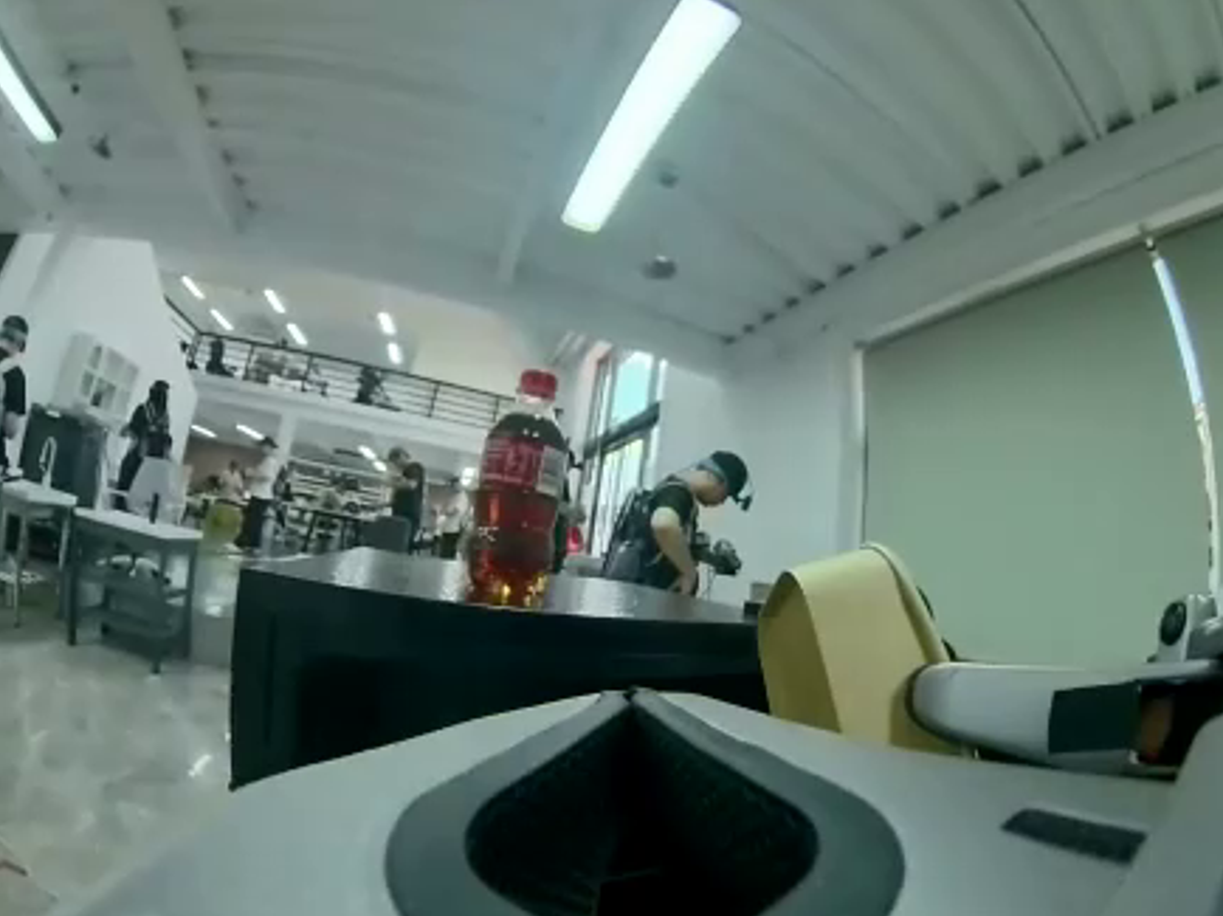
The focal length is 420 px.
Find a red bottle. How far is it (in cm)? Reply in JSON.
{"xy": [508, 539], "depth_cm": 26.9}
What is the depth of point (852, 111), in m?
1.20
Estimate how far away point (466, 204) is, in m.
2.05
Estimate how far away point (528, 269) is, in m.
2.61
